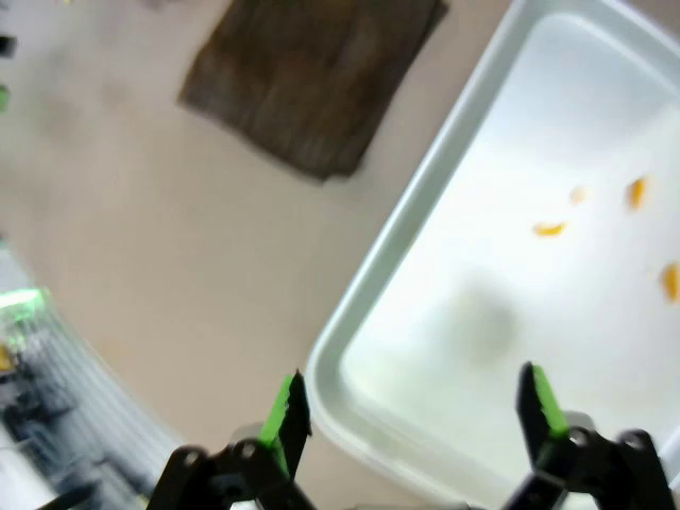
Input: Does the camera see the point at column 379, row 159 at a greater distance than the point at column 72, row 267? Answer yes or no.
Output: No.
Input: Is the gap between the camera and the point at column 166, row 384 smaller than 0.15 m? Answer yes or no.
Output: No.
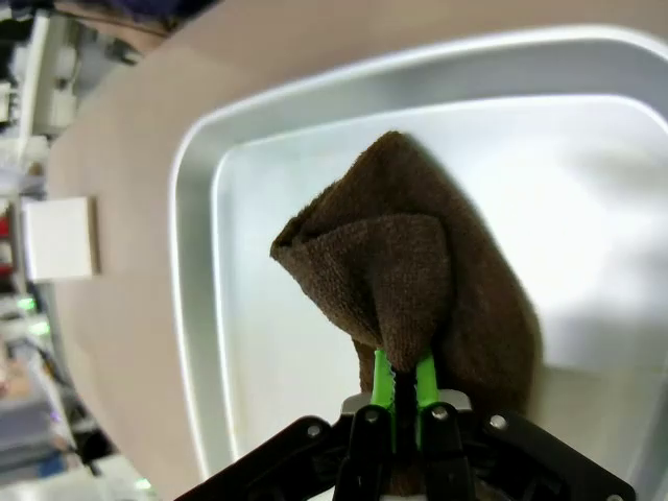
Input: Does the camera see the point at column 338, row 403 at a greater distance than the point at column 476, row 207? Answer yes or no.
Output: Yes.
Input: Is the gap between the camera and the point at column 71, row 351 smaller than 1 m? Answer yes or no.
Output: Yes.
